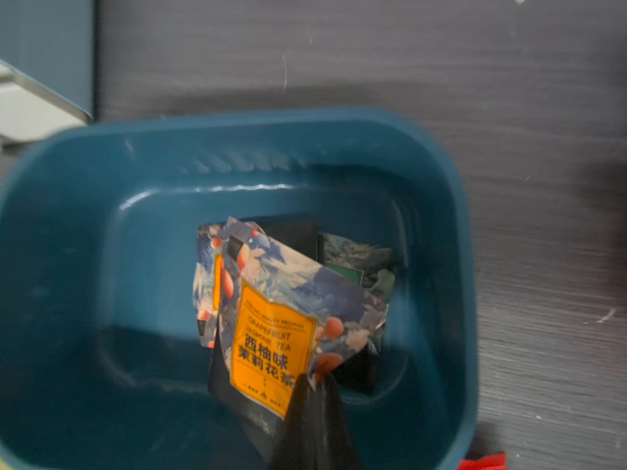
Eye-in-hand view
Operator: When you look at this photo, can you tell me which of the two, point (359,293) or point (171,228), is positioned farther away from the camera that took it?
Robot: Point (171,228)
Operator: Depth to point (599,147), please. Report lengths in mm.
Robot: Around 163 millimeters
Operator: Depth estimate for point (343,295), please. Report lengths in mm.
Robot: Around 90 millimeters
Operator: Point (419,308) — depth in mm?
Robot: Around 156 millimeters
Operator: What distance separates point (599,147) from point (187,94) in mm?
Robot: Around 291 millimeters
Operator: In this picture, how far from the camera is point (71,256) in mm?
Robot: Around 170 millimeters
